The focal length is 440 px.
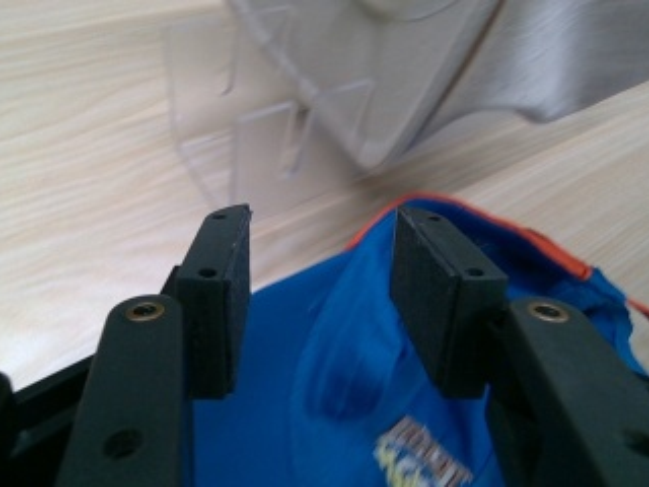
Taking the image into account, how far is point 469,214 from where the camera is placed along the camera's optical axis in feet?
0.569

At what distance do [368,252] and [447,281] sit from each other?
7.8 cm

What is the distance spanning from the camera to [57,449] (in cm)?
6.1

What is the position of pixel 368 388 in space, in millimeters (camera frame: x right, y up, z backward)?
(14, -48, -147)

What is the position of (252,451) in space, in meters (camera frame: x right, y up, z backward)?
(-0.023, -0.068, -0.141)

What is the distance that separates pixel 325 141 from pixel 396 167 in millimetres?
73

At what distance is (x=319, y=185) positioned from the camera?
8.87 inches

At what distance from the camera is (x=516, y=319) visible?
72mm

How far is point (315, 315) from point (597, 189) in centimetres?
22.2

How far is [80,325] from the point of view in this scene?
0.171 m

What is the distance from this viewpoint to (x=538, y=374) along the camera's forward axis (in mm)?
62

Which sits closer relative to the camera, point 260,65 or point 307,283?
point 307,283

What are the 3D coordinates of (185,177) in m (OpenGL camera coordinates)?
(-0.073, 0.034, -0.226)

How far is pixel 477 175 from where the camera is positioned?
0.268 meters

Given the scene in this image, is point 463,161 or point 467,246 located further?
point 463,161

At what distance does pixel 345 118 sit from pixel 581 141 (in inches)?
7.94

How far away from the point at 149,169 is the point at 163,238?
0.150ft

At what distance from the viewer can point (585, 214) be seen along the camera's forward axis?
265 mm

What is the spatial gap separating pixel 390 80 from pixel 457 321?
12.2 centimetres

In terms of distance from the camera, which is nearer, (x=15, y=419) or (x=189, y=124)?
(x=15, y=419)

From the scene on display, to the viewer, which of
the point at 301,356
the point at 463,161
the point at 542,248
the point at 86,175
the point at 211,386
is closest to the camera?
the point at 211,386

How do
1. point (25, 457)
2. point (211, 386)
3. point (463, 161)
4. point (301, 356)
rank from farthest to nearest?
point (463, 161), point (301, 356), point (211, 386), point (25, 457)

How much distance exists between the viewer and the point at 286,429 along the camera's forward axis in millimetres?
146
